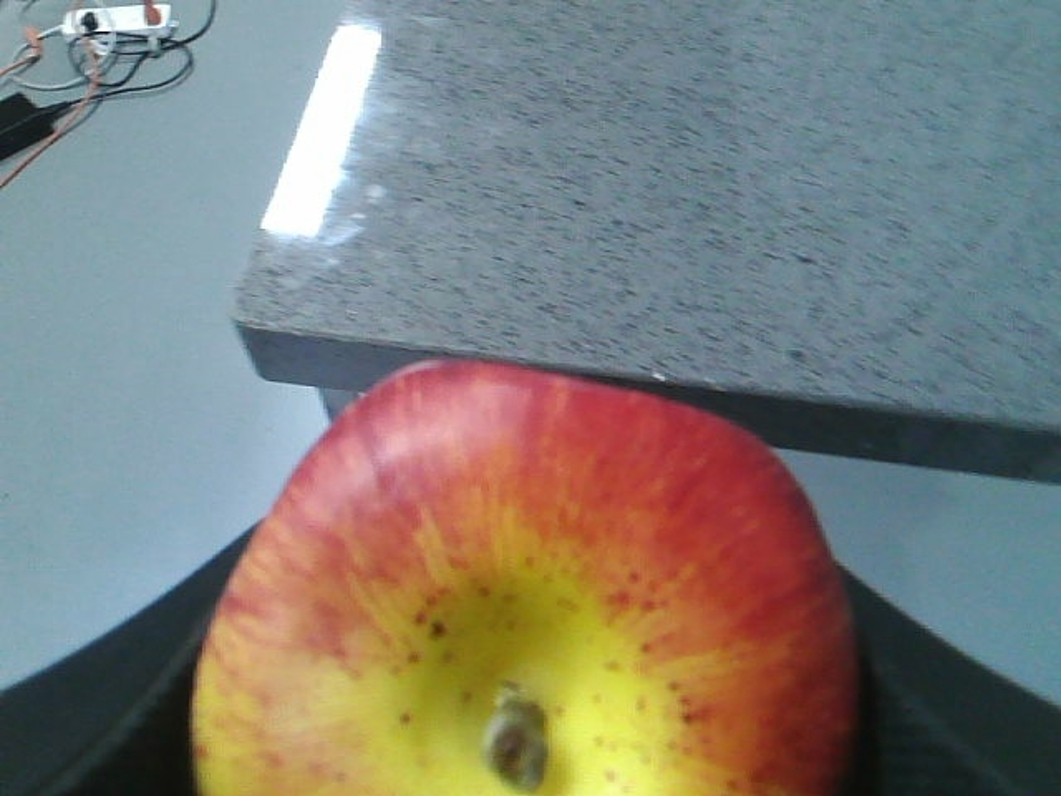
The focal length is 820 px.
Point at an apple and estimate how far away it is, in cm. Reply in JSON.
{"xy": [531, 599], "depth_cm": 8.0}
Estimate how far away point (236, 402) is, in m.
1.275
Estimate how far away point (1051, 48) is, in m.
0.419
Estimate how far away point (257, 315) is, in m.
0.308
